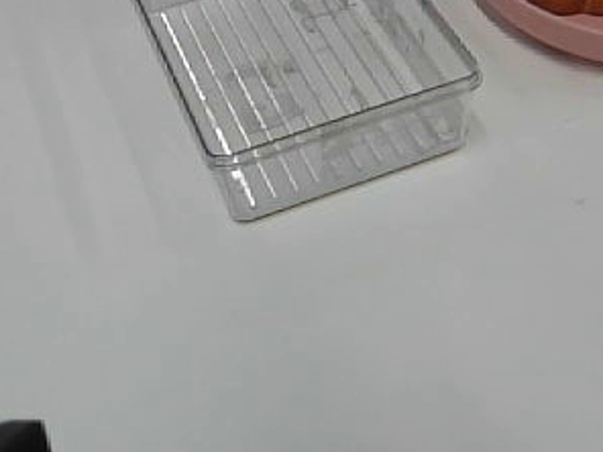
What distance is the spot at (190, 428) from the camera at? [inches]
16 inches

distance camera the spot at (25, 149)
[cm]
52 centimetres

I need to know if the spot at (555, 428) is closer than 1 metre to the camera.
Yes

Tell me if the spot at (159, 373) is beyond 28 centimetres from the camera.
Yes

